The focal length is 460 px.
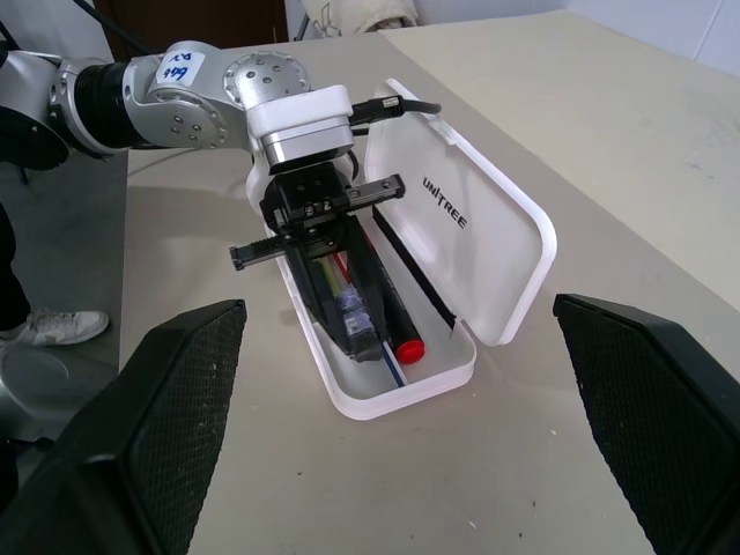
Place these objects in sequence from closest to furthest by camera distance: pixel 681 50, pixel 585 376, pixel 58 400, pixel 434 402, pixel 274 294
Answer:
pixel 585 376
pixel 434 402
pixel 274 294
pixel 58 400
pixel 681 50

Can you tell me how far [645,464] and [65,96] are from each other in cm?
35.7

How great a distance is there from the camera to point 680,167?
1.409ft

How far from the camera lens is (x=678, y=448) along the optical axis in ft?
0.212

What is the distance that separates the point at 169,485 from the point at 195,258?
0.936ft

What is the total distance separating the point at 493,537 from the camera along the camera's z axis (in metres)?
0.200

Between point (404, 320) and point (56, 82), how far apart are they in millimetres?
275

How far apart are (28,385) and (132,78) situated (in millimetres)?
275

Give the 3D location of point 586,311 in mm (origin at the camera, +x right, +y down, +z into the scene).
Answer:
(44, 7, 91)

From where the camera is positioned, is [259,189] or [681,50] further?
[681,50]

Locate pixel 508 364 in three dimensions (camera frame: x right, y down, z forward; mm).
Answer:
(84, 52, 265)

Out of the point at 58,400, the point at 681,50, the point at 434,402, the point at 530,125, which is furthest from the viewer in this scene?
the point at 681,50

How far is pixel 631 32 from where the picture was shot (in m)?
0.695

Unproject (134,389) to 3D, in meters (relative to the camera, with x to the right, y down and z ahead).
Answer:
(-0.032, 0.016, 0.063)

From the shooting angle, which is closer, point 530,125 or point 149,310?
point 149,310

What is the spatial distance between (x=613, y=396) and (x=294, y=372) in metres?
0.203

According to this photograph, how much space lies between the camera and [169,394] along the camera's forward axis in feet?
0.213

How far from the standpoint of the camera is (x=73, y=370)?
15.92 inches

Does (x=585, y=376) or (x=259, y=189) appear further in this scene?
(x=259, y=189)

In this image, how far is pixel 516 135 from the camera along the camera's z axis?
0.471 metres

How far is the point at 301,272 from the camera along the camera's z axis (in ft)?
0.817

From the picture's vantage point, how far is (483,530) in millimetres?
202

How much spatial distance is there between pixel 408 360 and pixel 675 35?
2.250 feet
